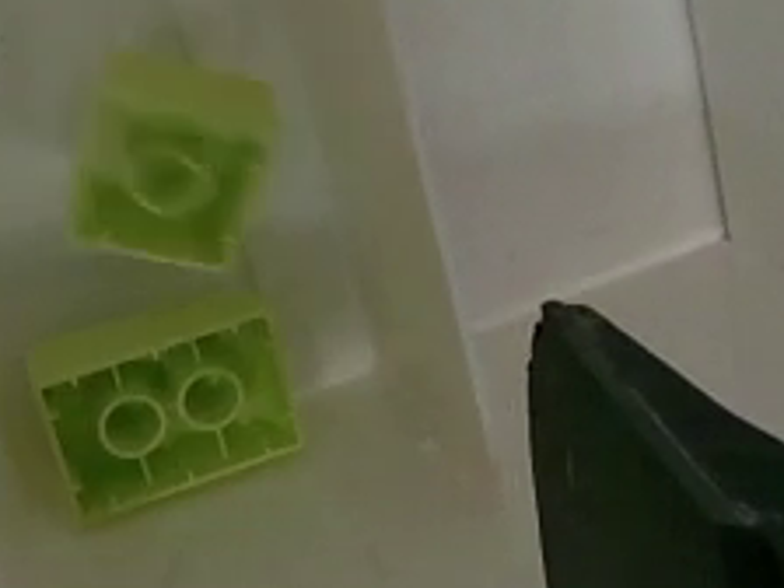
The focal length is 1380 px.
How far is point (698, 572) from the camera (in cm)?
8.2
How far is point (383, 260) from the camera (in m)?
0.263
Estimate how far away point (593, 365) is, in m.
0.118
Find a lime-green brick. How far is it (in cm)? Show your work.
Pixel: (169, 400)
Edges: (52, 436), (282, 363)
Size in the image = √((282 − 52)² + (436 − 363)²) = 241 px
Physical size ≈ 4.7 cm
Depth = focal length × physical size / size in the image = 1380 × 4.7 / 241 = 26.9 cm
